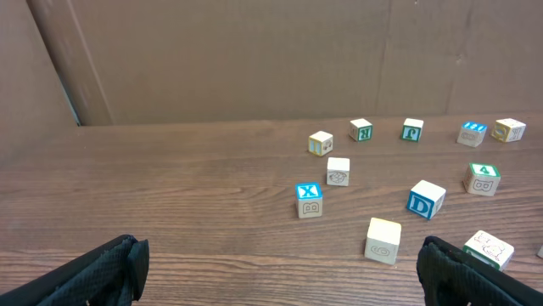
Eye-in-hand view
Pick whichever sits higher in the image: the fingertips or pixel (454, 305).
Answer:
the fingertips
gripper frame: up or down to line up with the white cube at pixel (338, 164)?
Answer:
down
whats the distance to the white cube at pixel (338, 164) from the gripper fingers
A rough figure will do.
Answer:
31 cm
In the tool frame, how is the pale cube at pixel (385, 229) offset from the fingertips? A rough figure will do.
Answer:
12 cm to the right, 12 cm down, 15 cm forward
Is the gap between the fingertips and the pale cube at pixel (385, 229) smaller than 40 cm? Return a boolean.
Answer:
true
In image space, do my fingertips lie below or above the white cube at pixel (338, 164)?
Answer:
below
